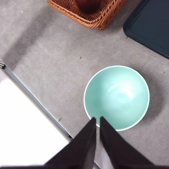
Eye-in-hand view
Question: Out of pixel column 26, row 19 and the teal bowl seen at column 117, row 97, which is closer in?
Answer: teal bowl seen at column 117, row 97

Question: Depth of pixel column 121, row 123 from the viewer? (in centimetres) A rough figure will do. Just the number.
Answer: 28

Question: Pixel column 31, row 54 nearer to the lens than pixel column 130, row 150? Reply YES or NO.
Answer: NO

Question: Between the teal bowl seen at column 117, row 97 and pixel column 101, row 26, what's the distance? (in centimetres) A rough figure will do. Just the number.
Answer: 17

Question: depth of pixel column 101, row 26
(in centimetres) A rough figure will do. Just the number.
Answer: 38

